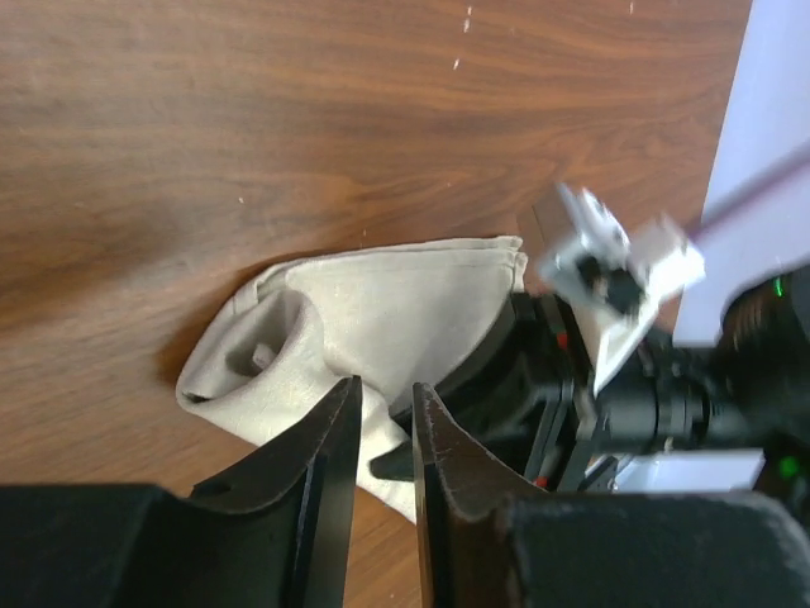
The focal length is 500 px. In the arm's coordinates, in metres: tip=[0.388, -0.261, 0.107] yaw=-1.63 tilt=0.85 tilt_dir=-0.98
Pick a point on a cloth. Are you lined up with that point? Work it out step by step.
Cloth: pixel (389, 316)
Where the gripper would land if it went straight down: (248, 306)
Error right in the picture ≈ 0.081 m
Error up in the picture ≈ -0.027 m
Picture right, in the arm's axes = (cos(yaw), sin(yaw)) = (cos(-1.63), sin(-1.63)) = (-0.059, -0.998)
Picture up, in the arm's axes = (-sin(yaw), cos(yaw)) = (0.998, -0.059)
Move = error right × picture right + error up × picture up = 0.081 × (-0.059, -0.998) + (-0.027) × (0.998, -0.059) = (-0.032, -0.079) m
Goal = tip + move = (0.388, -0.261) + (-0.032, -0.079) = (0.356, -0.340) m
Distance to move = √((-0.032)² + (-0.079)²) = 0.085 m
Lined up (within 0.02 m)? 0.085 ≥ 0.02, so no
